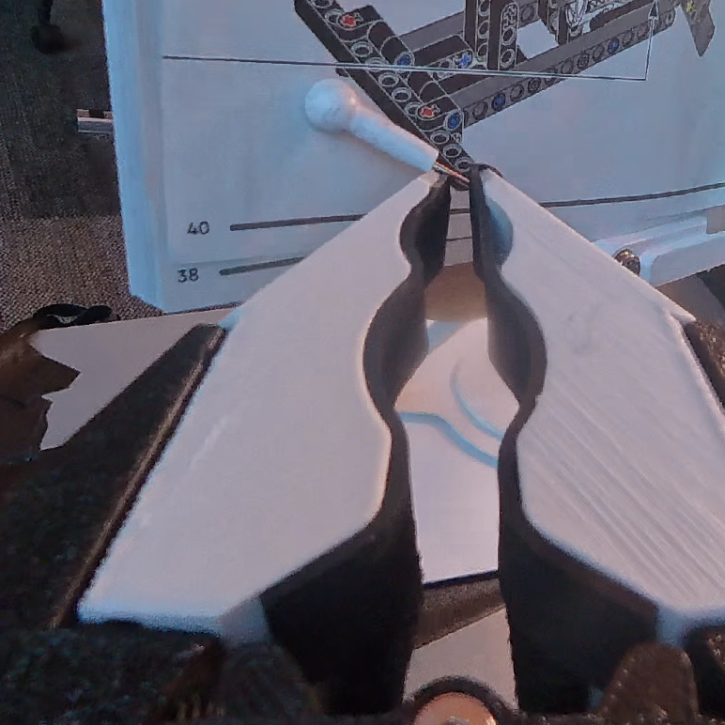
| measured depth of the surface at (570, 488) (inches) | 3.0 |
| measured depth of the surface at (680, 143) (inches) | 7.6 |
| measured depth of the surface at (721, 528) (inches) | 2.8 |
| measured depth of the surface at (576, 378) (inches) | 3.4 |
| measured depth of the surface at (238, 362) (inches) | 3.7 |
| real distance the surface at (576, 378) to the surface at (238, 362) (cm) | 4.0 |
